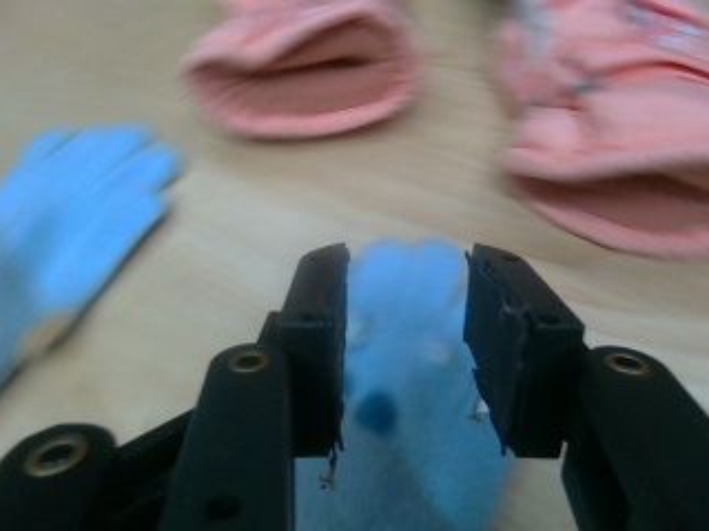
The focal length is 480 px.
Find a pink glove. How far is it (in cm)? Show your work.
Location: (300, 71)
Edge pixels: (185, 68), (415, 68)
Apparent span = 415 - 185 = 230 px
Real span ≈ 9.5 cm
Distance = focal length · real span / apparent span = 480 · 9.5 / 230 = 19.8 cm
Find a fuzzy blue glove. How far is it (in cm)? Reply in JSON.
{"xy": [23, 266], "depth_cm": 17.6}
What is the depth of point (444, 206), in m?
0.198
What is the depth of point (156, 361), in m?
0.168
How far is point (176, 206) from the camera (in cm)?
20.5
